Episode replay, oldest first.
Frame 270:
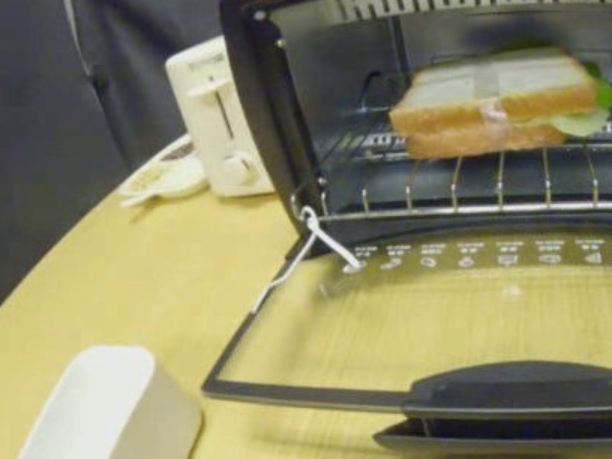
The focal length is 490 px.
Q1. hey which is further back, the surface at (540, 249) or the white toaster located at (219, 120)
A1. The white toaster located at (219, 120).

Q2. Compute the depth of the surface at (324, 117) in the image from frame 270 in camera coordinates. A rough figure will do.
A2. ~30 cm.

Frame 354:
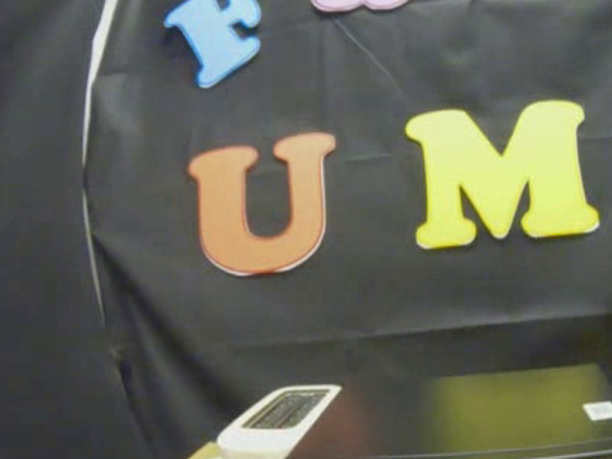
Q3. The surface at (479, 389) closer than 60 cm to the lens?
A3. Yes.

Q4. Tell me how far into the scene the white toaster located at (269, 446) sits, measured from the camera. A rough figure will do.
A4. ~48 cm.

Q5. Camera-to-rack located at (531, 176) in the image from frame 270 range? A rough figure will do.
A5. ~25 cm.

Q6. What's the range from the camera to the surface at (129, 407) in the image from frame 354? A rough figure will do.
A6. ~104 cm.

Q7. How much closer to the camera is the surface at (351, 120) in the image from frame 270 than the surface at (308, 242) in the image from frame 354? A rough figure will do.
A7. 62 cm.

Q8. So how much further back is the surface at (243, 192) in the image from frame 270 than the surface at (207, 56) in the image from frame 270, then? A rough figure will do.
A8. ~6 cm.

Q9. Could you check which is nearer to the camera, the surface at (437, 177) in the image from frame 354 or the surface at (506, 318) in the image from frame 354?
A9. The surface at (506, 318) in the image from frame 354.

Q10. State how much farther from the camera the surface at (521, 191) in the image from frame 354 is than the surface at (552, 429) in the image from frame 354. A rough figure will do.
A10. ~51 cm.

